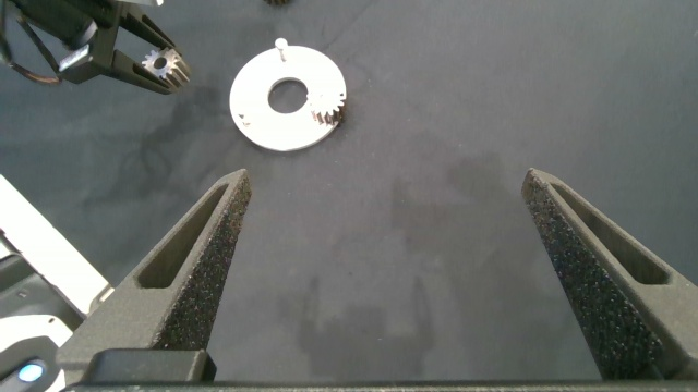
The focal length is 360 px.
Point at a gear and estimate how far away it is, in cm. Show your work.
Location: (164, 63)
Edge pixels: (158, 77), (179, 56)
Size in the image = sqrt((179 - 158)**2 + (77 - 56)**2) = 30 px
Actual size ~ 3.2 cm
Distance = focal length * actual size / size in the image = 360 * 3.2 / 30 = 38.4 cm
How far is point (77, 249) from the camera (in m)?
0.39
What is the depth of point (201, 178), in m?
0.41
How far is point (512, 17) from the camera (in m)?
0.44
